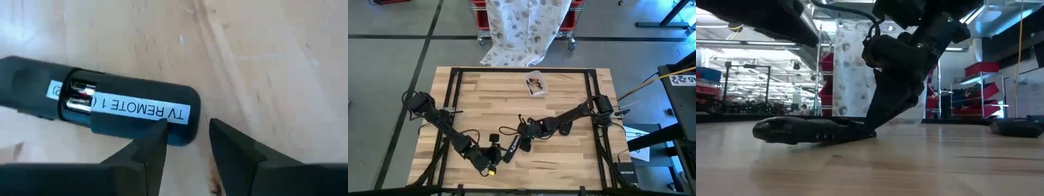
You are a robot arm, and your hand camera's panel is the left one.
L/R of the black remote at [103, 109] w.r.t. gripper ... Left.
